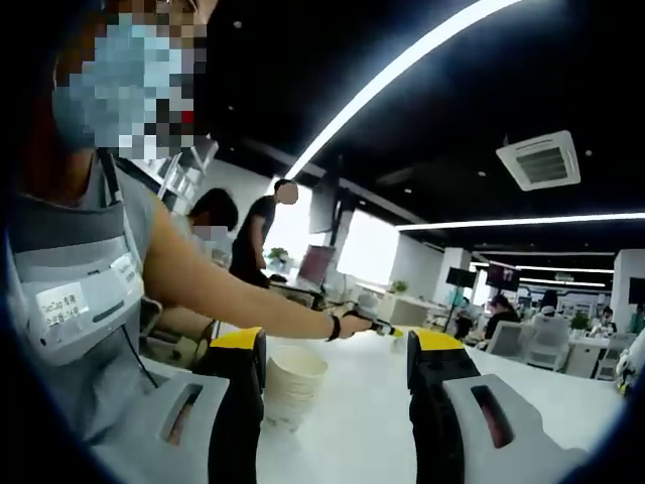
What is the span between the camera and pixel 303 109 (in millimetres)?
2664

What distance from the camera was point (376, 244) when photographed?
6030 mm

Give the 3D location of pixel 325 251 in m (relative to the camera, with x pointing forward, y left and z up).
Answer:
(1.195, 0.038, -0.083)

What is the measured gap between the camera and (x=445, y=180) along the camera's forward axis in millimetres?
3283

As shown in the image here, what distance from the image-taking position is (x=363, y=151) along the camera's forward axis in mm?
3360

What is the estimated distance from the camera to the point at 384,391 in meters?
0.40

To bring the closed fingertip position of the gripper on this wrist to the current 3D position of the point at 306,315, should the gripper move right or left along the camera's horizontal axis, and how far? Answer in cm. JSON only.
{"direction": "left", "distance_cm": 7.2}

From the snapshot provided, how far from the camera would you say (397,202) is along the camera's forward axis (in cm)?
482.4

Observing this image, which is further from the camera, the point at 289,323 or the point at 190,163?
the point at 190,163

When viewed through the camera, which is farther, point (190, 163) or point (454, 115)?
point (190, 163)

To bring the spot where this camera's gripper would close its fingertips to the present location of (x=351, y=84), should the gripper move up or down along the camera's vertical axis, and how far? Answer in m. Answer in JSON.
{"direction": "up", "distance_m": 1.826}

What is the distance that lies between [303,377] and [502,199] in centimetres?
421.1

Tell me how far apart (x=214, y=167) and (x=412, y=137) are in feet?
14.76

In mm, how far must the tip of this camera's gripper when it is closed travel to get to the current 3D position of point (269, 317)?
350

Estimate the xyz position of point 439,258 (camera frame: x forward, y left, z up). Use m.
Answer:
(6.836, -3.800, -0.773)

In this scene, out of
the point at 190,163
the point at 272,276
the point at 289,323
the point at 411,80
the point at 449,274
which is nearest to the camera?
the point at 289,323

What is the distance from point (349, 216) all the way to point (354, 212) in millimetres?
198

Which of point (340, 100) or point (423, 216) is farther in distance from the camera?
point (423, 216)

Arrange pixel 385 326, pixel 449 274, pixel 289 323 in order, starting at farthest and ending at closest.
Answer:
pixel 449 274, pixel 385 326, pixel 289 323

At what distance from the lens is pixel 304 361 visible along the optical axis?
0.24 metres

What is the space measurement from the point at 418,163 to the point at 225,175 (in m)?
4.32

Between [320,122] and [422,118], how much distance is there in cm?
148.4

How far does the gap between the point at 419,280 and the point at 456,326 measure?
2.30 meters

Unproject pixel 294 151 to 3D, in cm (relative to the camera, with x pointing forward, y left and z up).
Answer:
(391.2, 72.5, 166.0)

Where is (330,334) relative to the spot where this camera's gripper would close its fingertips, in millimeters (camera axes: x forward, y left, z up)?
(390, 16, -199)

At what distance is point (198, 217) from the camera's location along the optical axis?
3.310 ft

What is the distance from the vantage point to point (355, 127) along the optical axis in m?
2.81
